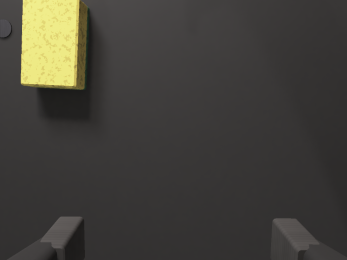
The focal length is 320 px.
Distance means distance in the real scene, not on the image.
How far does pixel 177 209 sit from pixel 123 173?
2.85 inches

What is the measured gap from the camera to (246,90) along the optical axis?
0.351 meters

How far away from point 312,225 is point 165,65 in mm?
239

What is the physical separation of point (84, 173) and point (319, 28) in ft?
0.994

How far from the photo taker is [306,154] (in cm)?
35.0

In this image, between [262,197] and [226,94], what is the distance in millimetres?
120

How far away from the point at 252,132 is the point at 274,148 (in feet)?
0.097

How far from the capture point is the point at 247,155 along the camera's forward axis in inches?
13.98

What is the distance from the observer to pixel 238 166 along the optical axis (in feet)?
1.170

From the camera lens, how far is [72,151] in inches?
14.59

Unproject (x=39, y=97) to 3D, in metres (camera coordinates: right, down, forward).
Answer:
(-0.155, -0.038, 0.370)

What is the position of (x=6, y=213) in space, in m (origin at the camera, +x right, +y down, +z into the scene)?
(-0.199, 0.100, 0.381)

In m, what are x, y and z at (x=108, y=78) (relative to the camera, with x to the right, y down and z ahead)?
(-0.073, -0.058, 0.362)

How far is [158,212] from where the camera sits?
36.6 centimetres

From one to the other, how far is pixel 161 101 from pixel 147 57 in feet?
0.169

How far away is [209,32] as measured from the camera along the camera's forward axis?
13.82 inches

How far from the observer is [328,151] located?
348 millimetres

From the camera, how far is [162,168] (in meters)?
0.363

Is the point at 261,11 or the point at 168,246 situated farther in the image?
the point at 168,246
